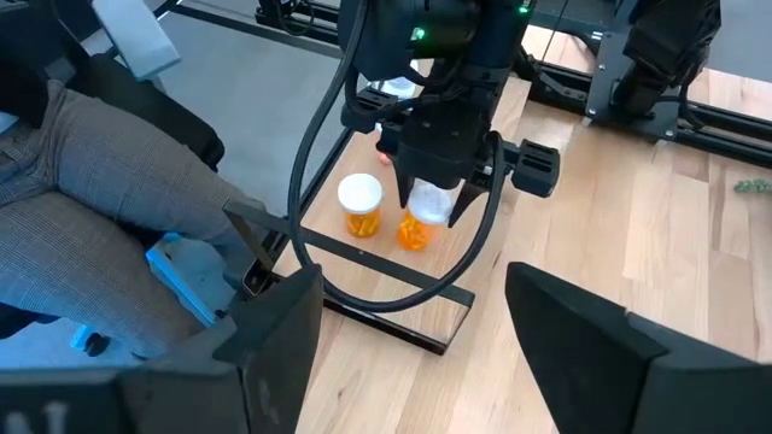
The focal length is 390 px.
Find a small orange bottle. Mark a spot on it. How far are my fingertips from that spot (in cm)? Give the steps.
Where the fingertips would meet: pixel (424, 277), depth ~ 10.9 cm
Small orange bottle: pixel (360, 191), depth ~ 39.1 cm
Ahead = object depth - fingertip depth = 39.1 - 10.9 = 28.2 cm
Right of the fingertips ~ -3.7 cm
Down from the fingertips ~ -3.9 cm
Distance = sqrt(ahead**2 + right**2 + down**2) = sqrt(28.2**2 + (-3.7)**2 + (-3.9)**2) = 28.7 cm
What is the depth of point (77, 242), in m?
0.546
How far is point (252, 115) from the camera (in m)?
1.819
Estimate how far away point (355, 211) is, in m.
0.385
